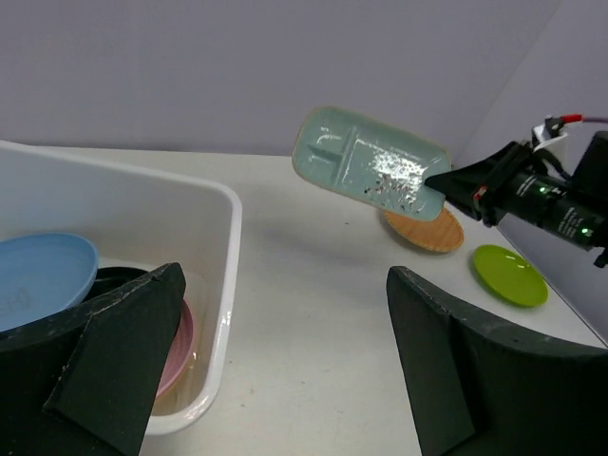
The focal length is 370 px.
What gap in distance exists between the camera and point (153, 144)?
0.719 metres

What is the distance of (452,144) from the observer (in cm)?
98.0

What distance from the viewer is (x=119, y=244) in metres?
0.478

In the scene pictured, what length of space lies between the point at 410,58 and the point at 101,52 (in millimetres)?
570

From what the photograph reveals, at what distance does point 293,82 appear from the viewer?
28.06 inches

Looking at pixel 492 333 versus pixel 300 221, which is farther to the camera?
pixel 300 221

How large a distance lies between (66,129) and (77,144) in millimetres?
32

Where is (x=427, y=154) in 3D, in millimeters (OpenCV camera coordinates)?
(178, -105, 508)

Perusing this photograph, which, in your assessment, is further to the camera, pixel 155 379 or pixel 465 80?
pixel 465 80

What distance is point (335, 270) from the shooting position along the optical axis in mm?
619

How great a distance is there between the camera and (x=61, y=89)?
1.959ft

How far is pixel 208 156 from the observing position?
2.471 feet

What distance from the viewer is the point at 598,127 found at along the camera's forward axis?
0.711 m

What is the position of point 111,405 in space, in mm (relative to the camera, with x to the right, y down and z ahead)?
(-48, 45, 95)

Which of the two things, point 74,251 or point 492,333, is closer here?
point 492,333

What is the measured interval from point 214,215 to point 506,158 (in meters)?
0.353

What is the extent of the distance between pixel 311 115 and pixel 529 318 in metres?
0.528

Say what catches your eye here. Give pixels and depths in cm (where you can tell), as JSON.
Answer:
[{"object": "orange textured plate", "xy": [425, 229], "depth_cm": 75.5}, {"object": "lime green plate", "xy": [510, 274], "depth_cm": 72.7}, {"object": "pale green dish", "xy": [366, 161], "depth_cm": 50.0}, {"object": "blue plate", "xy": [43, 275], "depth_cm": 39.9}, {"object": "pink plate", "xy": [179, 343]}, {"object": "white plastic bin", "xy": [124, 210], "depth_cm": 44.4}]
